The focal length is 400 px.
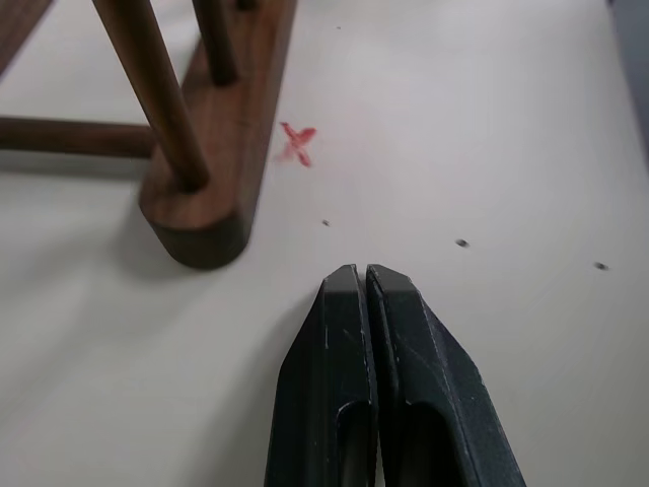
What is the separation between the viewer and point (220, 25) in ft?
0.329

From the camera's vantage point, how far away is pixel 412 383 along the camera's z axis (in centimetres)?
6.1

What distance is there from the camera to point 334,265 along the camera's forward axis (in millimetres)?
104

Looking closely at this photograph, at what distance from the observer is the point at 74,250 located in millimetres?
104

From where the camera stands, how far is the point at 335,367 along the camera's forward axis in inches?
2.50

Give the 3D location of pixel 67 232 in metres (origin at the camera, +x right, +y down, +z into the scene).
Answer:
(-0.069, -0.004, 0.106)

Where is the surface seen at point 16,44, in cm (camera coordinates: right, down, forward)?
(-11.2, -7.4, 14.5)

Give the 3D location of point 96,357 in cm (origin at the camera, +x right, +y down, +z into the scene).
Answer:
(-5.2, 2.5, 9.1)

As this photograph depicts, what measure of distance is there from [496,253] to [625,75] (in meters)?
0.095

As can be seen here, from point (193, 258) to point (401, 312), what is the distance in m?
0.053

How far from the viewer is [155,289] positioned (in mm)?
100

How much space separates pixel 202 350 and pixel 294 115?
0.079 metres

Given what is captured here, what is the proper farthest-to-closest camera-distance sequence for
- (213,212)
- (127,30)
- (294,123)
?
(294,123) → (213,212) → (127,30)

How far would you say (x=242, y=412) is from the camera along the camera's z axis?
86mm

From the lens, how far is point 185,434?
0.084 m

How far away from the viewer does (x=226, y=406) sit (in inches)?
3.42

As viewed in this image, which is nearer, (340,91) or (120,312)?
(120,312)

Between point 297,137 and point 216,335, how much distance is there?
0.215 feet

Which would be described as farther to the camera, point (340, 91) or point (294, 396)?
point (340, 91)

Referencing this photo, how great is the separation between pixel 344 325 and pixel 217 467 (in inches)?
1.60

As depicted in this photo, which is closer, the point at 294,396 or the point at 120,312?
the point at 294,396

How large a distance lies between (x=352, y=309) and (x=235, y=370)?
0.033 m

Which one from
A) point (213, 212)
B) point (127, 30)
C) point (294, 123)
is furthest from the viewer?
point (294, 123)
